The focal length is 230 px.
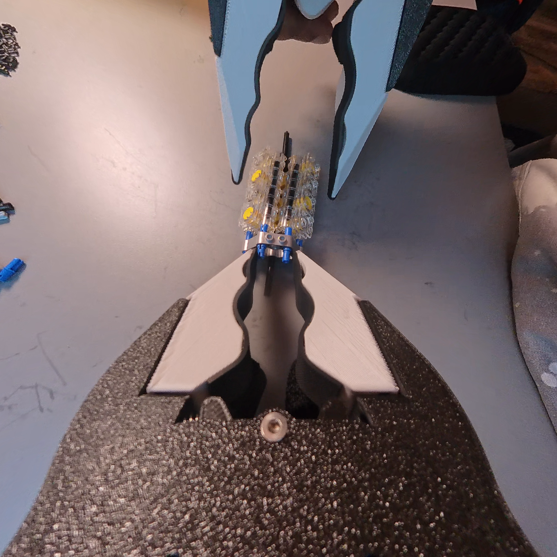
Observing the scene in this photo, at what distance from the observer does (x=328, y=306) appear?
3.65 inches

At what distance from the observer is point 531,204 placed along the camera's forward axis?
186mm

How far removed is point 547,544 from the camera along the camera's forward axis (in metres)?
0.132

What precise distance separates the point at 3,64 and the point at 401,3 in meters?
0.306

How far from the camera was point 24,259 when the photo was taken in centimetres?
15.0

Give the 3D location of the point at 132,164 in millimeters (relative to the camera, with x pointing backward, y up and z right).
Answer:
(-183, 89, -114)

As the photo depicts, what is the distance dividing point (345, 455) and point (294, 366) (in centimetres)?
10.3

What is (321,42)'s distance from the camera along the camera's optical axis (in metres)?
0.166

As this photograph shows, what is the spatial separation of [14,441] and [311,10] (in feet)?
0.921

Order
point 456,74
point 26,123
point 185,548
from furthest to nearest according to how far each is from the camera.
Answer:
point 456,74 > point 26,123 > point 185,548

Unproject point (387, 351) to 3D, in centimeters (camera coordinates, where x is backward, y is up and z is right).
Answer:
(-7.5, -2.3, 3.5)

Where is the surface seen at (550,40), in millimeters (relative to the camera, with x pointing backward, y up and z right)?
(-1594, 1622, 1853)

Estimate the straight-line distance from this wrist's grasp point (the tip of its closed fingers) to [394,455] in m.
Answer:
0.119

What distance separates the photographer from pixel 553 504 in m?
0.139

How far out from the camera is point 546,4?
1.708 meters

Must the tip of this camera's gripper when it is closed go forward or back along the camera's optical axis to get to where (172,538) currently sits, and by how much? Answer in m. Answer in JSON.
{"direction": "back", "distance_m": 0.115}

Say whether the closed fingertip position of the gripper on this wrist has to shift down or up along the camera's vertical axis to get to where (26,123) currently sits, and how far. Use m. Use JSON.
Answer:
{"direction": "up", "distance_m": 0.107}

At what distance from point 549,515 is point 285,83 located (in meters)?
0.378

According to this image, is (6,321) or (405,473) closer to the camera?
(405,473)

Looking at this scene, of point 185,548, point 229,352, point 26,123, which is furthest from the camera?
point 26,123

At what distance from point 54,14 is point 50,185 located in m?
0.201

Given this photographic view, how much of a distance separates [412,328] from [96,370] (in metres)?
0.204

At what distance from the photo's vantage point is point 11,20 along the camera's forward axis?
21.7cm

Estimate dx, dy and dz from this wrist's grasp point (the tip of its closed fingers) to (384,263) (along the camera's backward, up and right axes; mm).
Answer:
(-28, -3, 82)

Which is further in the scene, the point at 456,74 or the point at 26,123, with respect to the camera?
the point at 456,74

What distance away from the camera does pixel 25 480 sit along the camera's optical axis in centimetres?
11.6

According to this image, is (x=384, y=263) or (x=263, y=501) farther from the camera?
(x=384, y=263)
